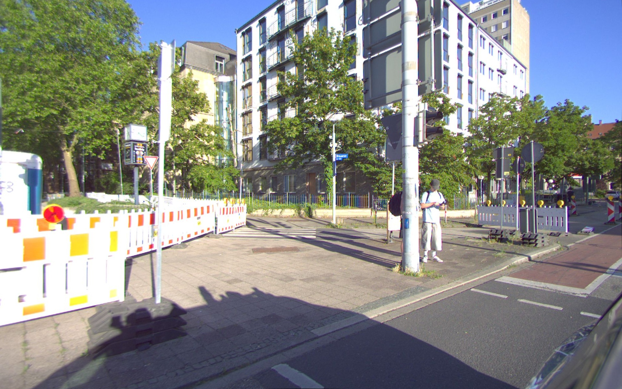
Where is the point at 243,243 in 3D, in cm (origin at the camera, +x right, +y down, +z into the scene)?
(-188, 149, 946)

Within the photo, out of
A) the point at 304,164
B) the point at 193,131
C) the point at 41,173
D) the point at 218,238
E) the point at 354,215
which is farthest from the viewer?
the point at 193,131

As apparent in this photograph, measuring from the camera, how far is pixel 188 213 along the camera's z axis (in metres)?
9.48

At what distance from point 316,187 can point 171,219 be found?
18.4 metres

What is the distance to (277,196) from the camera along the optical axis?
29916 millimetres

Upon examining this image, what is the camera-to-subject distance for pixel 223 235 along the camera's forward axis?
1108 centimetres

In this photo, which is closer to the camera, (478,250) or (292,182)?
(478,250)

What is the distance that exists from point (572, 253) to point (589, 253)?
17.8 inches

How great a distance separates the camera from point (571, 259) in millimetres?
7487

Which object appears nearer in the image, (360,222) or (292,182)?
(360,222)

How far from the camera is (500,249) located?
8359 millimetres

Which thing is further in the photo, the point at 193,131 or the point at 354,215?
the point at 193,131

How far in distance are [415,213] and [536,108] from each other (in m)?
28.2

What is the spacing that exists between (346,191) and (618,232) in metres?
14.6

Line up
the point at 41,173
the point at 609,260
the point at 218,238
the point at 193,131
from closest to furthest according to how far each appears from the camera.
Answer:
the point at 609,260 < the point at 41,173 < the point at 218,238 < the point at 193,131

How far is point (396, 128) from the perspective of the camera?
6846 millimetres

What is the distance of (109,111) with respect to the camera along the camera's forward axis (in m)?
33.2

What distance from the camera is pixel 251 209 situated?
1993 cm

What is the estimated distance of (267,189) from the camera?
102 feet

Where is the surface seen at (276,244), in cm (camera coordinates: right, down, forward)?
(-87, 150, 937)

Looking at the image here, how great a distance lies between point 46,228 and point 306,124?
13137mm

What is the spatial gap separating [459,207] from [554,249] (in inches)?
511

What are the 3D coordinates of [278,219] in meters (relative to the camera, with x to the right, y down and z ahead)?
(-1.60, 1.54, 18.03)
